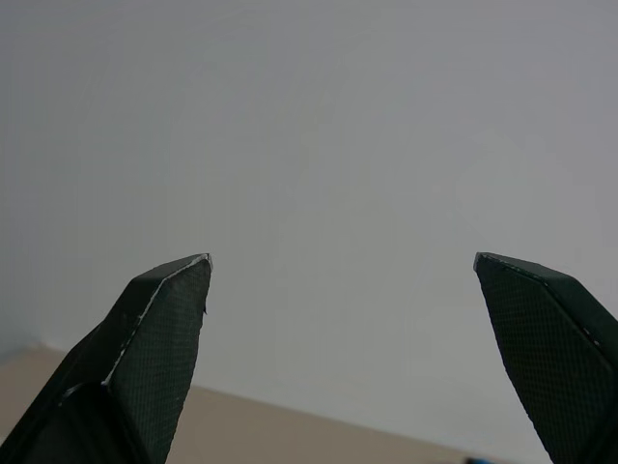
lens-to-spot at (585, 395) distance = 0.062 m
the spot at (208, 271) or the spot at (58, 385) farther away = The spot at (208, 271)
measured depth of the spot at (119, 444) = 0.060 m
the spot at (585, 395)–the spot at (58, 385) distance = 0.083 m
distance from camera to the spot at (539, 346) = 0.074 m
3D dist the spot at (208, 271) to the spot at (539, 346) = 0.077 m
